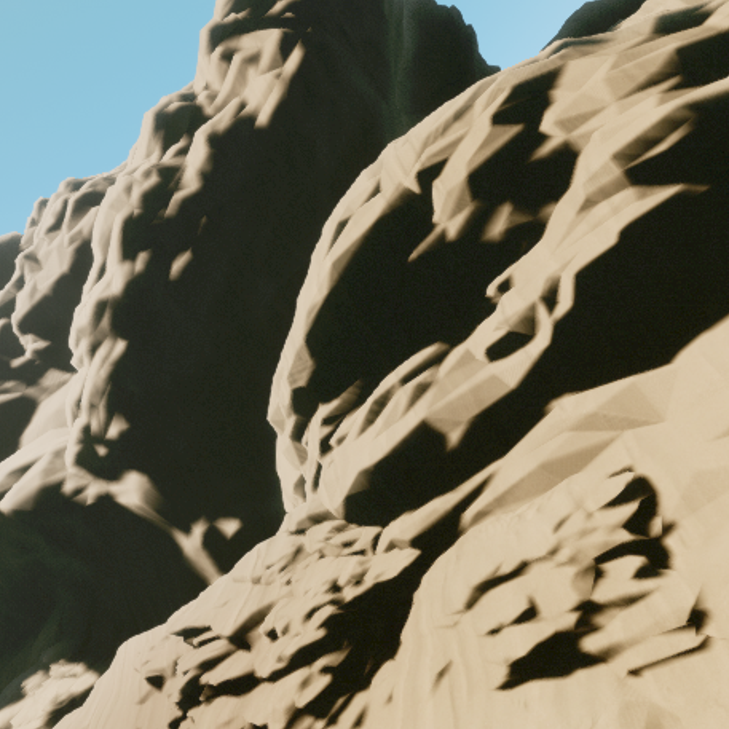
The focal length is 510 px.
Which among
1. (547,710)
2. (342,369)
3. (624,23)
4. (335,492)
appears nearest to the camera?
(547,710)

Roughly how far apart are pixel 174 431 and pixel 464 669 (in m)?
26.2

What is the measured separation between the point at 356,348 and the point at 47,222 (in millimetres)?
50537

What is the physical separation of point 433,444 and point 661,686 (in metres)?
7.43

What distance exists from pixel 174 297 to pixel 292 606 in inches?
936

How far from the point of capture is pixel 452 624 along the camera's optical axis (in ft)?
34.5

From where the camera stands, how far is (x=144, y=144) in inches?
1524

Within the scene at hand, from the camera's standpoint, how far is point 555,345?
1270 cm

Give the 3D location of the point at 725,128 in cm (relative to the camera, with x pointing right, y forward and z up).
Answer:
(747, 1157, 482)

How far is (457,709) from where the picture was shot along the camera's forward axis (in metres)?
9.15

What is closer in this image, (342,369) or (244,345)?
(342,369)

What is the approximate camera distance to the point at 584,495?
10.6 m

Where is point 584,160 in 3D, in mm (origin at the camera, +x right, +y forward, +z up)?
(5429, 13562, 4974)

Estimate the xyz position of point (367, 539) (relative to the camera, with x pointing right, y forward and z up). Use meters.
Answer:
(0.07, 14.44, -5.17)

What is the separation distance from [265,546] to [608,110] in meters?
15.7

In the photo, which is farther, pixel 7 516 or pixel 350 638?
pixel 7 516

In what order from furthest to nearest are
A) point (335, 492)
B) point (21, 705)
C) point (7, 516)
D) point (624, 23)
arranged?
point (7, 516), point (21, 705), point (624, 23), point (335, 492)

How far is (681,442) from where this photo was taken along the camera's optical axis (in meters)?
10.3

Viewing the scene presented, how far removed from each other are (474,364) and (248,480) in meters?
19.7

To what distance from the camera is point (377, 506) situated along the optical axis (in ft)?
48.4

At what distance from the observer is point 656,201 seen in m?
11.9

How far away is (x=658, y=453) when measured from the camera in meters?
10.5

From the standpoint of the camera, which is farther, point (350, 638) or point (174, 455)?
point (174, 455)
